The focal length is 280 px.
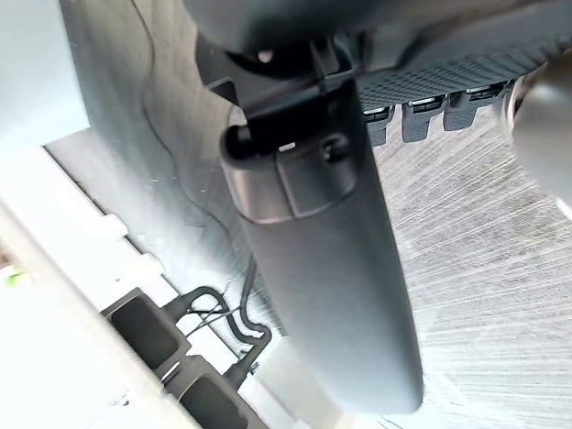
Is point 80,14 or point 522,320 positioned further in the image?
point 80,14

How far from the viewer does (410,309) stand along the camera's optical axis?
65mm

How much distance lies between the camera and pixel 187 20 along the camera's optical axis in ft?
2.542

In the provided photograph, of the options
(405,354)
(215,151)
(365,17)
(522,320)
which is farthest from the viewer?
(215,151)

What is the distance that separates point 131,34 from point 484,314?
136.4 cm

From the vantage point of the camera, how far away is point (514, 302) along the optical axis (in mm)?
666

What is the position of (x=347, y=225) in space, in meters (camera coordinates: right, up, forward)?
(0.012, -0.002, 0.051)

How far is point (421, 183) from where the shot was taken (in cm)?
64.2

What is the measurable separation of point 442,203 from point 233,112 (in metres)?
0.634

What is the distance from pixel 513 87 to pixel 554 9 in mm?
190

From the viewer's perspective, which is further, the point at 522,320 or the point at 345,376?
the point at 522,320

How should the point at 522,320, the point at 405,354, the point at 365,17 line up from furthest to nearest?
1. the point at 522,320
2. the point at 405,354
3. the point at 365,17

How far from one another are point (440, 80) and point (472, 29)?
0.058ft

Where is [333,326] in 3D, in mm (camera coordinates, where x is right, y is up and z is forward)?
(11, -26, 62)

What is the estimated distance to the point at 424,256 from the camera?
73.6 cm

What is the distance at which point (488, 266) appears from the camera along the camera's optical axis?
657 mm

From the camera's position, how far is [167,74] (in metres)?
0.928

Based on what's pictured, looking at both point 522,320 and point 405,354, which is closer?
point 405,354

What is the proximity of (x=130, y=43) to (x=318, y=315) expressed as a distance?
119.1 cm

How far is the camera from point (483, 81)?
0.238 ft

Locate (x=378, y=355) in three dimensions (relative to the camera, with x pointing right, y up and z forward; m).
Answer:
(0.022, -0.033, 0.064)

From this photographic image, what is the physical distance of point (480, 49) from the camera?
0.190ft

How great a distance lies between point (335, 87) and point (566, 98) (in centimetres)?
19.4
